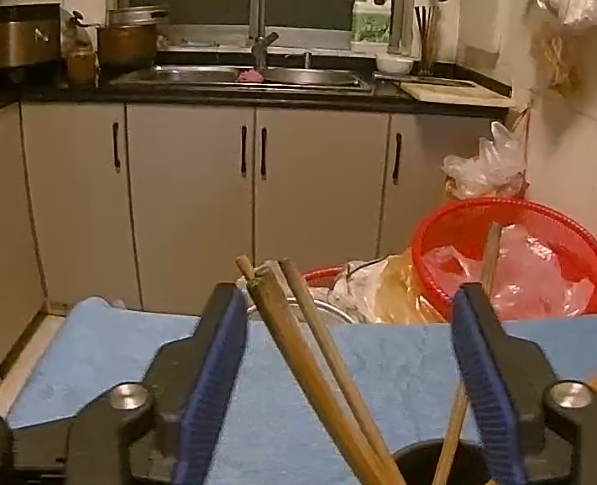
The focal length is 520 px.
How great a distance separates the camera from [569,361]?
1.499 ft

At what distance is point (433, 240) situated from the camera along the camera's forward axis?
0.855 metres

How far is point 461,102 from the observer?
1265 mm

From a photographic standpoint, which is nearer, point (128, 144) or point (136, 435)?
point (136, 435)

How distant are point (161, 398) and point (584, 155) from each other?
3.508 feet

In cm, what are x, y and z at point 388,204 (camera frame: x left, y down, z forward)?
(-25.7, -10.7, 146.5)

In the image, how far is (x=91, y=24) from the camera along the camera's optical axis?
1.695 m

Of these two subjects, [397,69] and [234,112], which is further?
[397,69]

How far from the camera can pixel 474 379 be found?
0.099m

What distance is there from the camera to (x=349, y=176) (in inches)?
56.23

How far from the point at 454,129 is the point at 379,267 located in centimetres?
66.3

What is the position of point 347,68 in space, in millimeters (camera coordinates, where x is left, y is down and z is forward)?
(-172, -627, 1789)

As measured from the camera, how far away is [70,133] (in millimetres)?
1377

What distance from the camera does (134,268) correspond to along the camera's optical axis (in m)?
1.578

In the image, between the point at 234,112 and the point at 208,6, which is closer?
the point at 234,112

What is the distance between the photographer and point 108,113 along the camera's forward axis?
1.352 m

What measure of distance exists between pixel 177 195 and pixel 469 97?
0.862 metres

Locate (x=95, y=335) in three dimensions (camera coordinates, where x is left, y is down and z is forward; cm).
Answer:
(19.6, 9.4, 46.9)

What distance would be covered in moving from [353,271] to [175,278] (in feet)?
2.776

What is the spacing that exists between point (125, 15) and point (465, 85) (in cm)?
116.3

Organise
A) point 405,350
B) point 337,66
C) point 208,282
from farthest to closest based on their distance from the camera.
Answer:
point 337,66
point 208,282
point 405,350

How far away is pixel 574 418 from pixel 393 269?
2.553 ft

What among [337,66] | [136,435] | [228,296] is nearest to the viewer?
[136,435]
